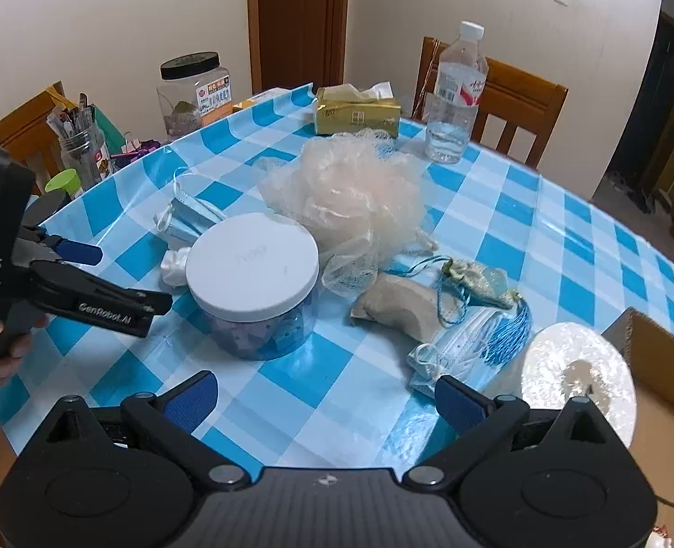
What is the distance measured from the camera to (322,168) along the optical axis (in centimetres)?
26.3

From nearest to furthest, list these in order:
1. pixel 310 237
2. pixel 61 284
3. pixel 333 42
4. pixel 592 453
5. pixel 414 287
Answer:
pixel 592 453, pixel 61 284, pixel 310 237, pixel 414 287, pixel 333 42

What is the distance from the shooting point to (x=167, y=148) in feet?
1.383

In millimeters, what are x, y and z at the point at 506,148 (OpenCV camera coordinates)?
(455, -344, 783)

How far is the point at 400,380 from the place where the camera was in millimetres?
257

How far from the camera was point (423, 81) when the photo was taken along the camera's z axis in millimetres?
787

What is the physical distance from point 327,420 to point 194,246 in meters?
0.166

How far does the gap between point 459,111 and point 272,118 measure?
12.88 inches

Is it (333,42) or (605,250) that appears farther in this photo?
(333,42)

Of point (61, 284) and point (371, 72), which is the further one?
point (371, 72)

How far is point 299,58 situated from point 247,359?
2.252m

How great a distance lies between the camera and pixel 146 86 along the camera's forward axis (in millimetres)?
930

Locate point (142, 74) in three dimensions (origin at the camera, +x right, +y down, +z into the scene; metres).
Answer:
(-0.663, -0.713, 0.886)

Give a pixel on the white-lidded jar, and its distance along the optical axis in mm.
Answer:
[253, 277], 227 mm

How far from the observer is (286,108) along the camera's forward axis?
59.4cm

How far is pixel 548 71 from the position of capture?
135.6cm

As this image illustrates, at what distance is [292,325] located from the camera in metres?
0.244

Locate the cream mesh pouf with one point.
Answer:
[353,191]

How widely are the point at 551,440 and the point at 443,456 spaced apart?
0.095ft
